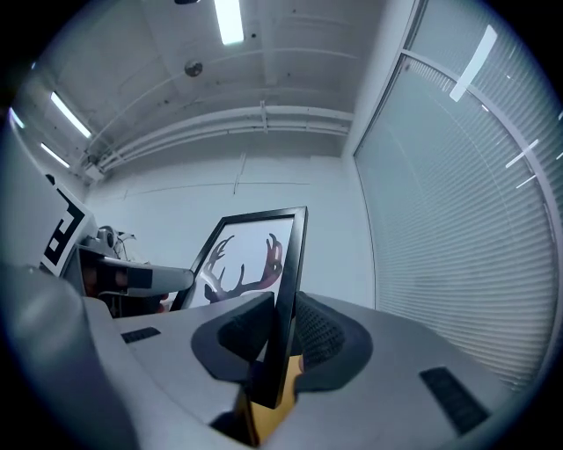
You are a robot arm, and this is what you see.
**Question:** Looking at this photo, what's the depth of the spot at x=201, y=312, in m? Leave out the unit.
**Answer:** 0.07

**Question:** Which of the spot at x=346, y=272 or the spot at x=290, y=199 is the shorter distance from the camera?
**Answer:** spot at x=346, y=272

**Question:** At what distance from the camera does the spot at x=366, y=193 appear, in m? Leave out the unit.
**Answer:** 1.17

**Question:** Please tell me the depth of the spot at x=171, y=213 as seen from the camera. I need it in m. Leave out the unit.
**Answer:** 1.50

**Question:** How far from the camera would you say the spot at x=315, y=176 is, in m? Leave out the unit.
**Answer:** 1.61

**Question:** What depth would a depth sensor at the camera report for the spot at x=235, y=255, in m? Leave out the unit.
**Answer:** 0.15

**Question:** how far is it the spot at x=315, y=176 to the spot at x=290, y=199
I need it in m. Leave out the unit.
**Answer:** 0.46

